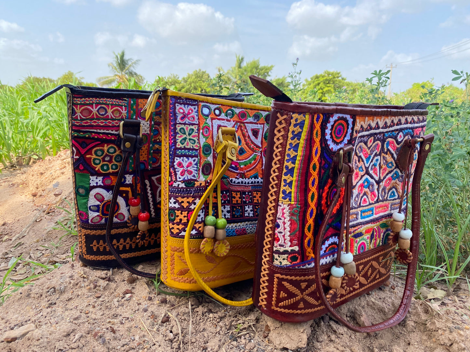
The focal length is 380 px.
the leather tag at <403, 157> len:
4.8 centimetres
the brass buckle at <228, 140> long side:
5.7 centimetres
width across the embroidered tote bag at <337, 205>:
31.8 centimetres
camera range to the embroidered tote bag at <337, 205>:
56.2 centimetres
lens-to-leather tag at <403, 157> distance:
62.2 centimetres
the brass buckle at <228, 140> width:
3.6 centimetres
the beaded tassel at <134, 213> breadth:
1.9 centimetres
